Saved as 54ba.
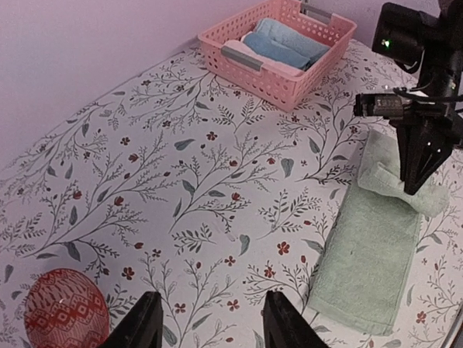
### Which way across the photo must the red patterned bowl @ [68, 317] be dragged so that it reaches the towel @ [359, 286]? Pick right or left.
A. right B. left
A

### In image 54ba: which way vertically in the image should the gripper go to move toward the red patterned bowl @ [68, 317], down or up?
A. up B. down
B

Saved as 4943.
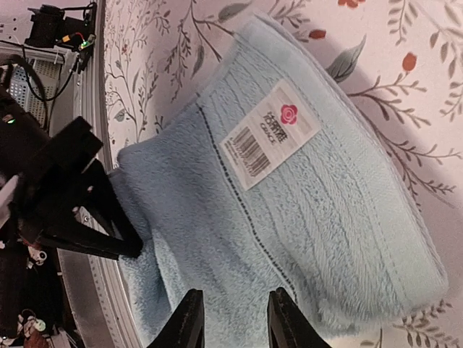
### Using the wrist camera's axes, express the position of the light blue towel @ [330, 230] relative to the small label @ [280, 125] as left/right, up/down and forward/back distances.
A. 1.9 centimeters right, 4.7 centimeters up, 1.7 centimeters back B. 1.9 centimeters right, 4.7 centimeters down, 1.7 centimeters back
B

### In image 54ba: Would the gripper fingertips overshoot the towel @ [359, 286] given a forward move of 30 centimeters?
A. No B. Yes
B

